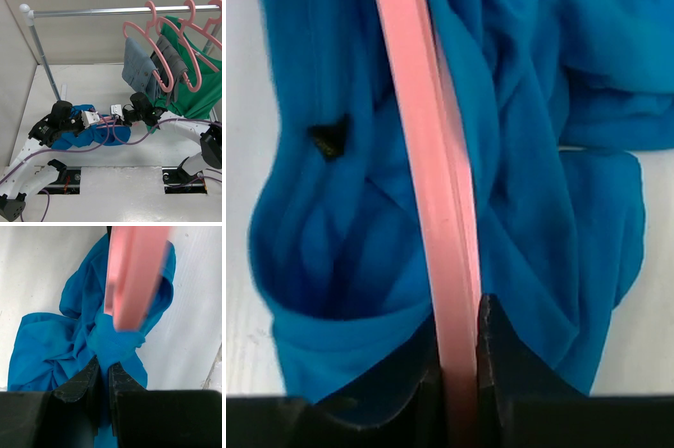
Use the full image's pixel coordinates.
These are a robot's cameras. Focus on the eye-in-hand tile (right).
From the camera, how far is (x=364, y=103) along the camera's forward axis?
188 mm

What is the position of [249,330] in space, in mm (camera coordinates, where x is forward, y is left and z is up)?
(255, 98, -53)

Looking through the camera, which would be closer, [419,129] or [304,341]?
[419,129]

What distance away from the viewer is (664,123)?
0.898 feet

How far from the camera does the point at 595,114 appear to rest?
256 millimetres

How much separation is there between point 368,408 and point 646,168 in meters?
0.26

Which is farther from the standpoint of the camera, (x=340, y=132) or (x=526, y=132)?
(x=526, y=132)

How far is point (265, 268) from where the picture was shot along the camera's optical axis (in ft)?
0.68

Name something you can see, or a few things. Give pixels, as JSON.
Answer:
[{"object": "salmon-pink hanger", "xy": [440, 189]}]

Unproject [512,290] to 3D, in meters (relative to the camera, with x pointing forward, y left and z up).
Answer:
(0.230, -0.029, -0.030)

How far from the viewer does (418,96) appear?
9.3 centimetres

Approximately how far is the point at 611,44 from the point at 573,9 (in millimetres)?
27

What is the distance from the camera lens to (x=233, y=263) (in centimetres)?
26.0

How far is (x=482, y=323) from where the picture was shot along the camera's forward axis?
0.381ft

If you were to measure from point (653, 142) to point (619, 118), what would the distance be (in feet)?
0.12

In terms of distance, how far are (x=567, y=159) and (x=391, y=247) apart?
97 mm

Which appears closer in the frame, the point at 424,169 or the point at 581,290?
the point at 424,169

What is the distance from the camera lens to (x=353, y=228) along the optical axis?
0.23 m
